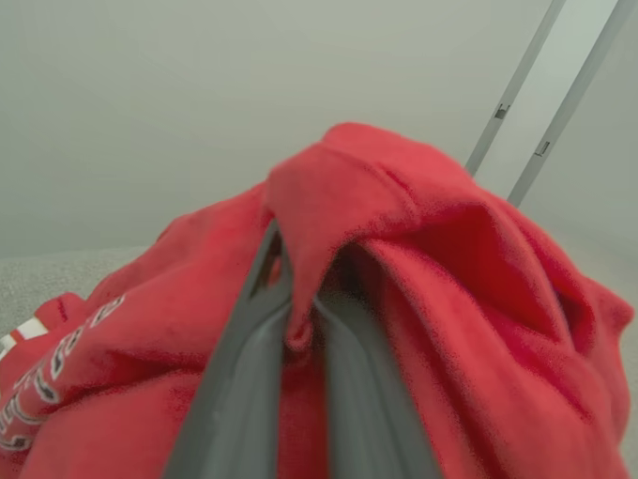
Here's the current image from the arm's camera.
1. How far is the surface at (567, 66) from me, looking through this camera?
about 101.2 cm
2. Checking: how far is the surface at (410, 24) from my camera right now?
about 73.4 cm
3. Of the surface at (413, 27) and the surface at (82, 182), which is a longer way from the camera?
the surface at (413, 27)
